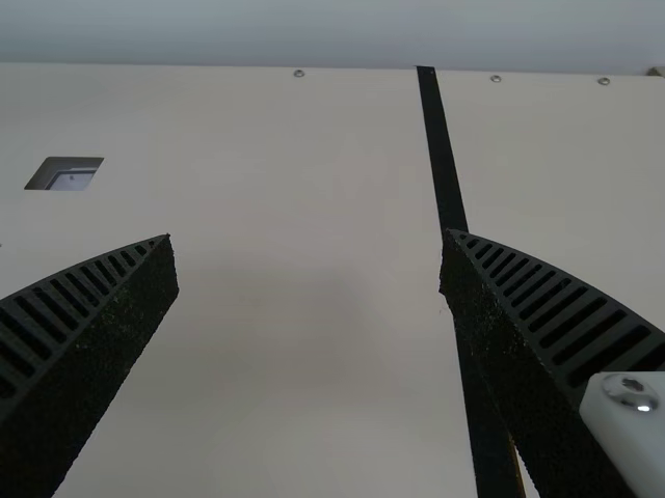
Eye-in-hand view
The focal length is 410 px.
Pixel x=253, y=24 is 0.033 m above the table.
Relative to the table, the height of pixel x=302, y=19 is 0.040 m.
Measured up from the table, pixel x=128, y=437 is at 0.000 m.
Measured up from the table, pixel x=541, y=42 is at 0.017 m.
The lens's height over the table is 0.272 m.
